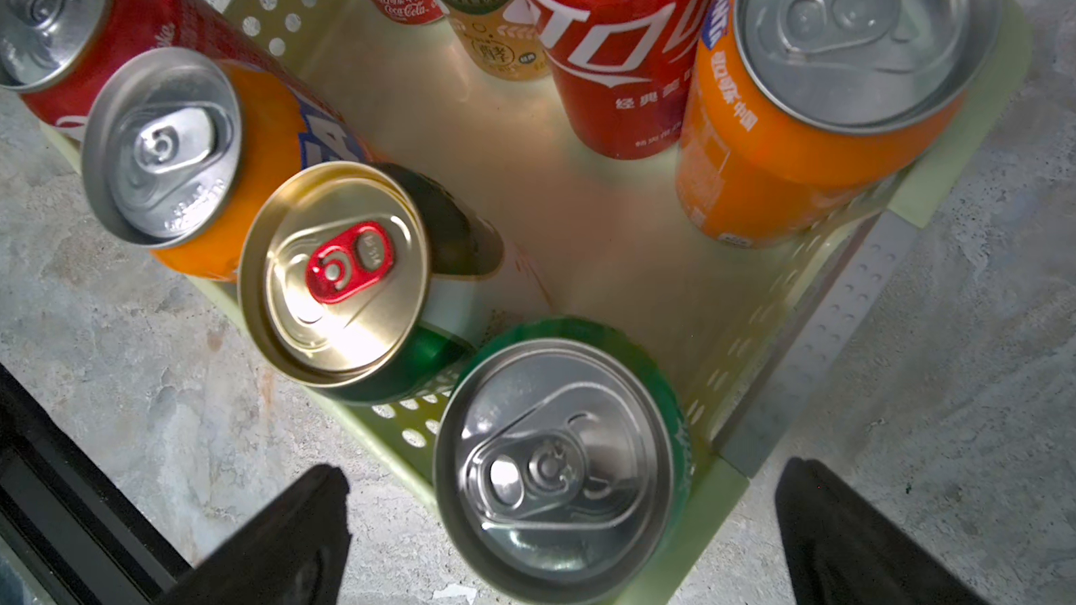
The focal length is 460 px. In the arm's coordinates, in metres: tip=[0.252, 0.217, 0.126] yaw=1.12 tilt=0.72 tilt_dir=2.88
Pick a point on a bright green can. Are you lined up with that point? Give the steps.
Bright green can: pixel (559, 471)
Spot straight below the gripper: (583, 550)
Error right in the picture ≈ -0.006 m
Error up in the picture ≈ 0.016 m
Picture right, in the arm's axes = (cos(yaw), sin(yaw)) = (cos(1.12), sin(1.12)) = (0.436, 0.900)
Picture up, in the arm's axes = (-sin(yaw), cos(yaw)) = (-0.900, 0.436)
Move = error right × picture right + error up × picture up = -0.006 × (0.436, 0.900) + 0.016 × (-0.900, 0.436) = (-0.017, 0.002) m
Goal = tip + move = (0.252, 0.217) + (-0.017, 0.002) = (0.235, 0.219) m
Length of the move = √((-0.017)² + 0.002²) = 0.017 m
Lined up (within 0.02 m)? 0.017 < 0.02, so yes
